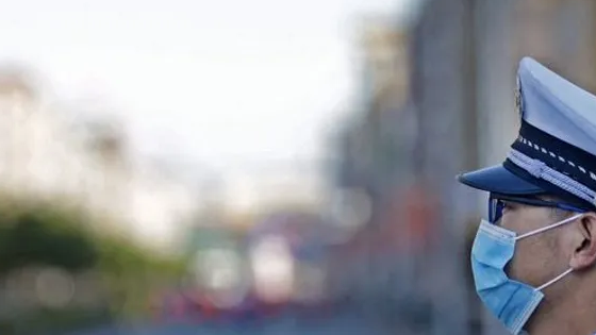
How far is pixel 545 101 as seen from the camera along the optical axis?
2.61 metres

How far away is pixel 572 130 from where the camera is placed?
2556 mm

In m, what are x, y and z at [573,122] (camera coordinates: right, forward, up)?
(0.37, 2.55, 0.06)

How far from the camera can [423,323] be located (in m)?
69.0

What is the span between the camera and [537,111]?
2.63m

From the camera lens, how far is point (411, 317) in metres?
73.7

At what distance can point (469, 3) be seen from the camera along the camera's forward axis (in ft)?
259

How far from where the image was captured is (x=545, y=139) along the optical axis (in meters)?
2.61

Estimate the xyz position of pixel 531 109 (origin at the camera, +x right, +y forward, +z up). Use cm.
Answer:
(33, 265, 8)

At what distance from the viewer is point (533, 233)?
2642 mm

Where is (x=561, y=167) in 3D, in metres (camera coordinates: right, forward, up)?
(0.36, 2.58, 0.00)

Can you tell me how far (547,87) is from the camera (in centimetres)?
261
